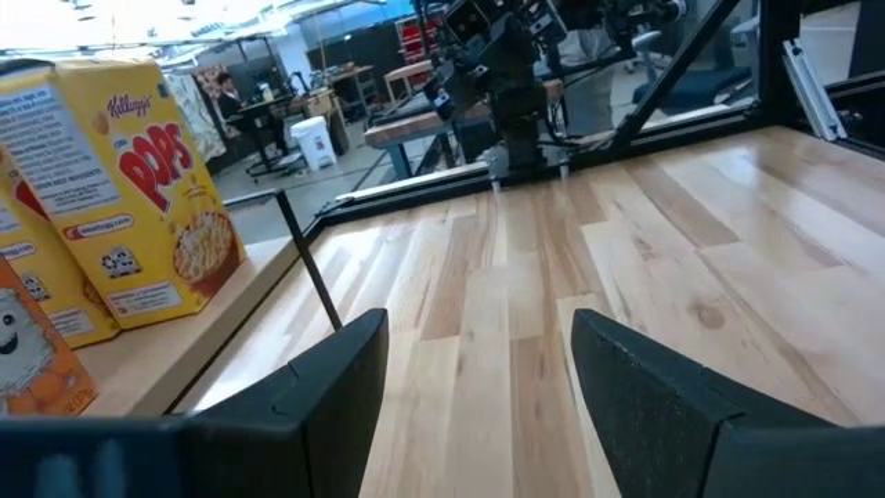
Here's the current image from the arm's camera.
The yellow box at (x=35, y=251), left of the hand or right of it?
left

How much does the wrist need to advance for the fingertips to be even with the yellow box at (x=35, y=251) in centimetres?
9.2

